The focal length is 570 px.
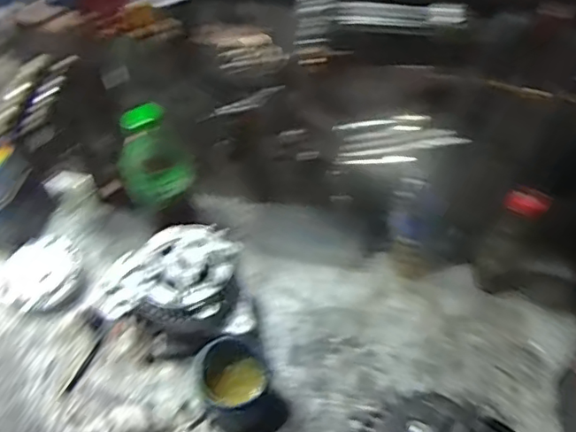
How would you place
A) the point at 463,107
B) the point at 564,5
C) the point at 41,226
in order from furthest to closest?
the point at 41,226 > the point at 463,107 > the point at 564,5

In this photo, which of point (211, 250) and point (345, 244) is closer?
point (211, 250)

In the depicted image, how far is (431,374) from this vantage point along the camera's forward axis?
74.7 cm

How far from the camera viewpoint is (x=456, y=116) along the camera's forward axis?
698 mm

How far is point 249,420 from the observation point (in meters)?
0.715

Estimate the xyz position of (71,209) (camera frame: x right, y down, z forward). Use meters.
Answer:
(-0.349, -0.011, 0.907)

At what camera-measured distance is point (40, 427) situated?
0.708 meters

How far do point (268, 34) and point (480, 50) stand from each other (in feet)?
0.737

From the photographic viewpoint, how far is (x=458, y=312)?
82.3 centimetres

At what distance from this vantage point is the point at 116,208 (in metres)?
0.924

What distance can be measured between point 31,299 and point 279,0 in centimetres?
52.2

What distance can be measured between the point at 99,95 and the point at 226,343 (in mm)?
362

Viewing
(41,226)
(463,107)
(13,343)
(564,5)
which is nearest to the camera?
(564,5)

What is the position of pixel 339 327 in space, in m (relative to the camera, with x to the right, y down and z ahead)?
(0.070, 0.154, 0.797)

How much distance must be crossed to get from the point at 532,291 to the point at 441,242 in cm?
13.9

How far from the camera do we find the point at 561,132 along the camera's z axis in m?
0.671

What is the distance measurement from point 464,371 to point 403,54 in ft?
1.361

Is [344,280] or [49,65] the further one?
[344,280]

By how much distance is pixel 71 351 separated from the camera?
0.765 m

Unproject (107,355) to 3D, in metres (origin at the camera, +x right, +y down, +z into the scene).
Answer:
(-0.242, 0.187, 0.760)

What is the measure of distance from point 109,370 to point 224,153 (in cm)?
32.7

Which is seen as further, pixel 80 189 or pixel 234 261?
pixel 80 189

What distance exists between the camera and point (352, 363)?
762mm
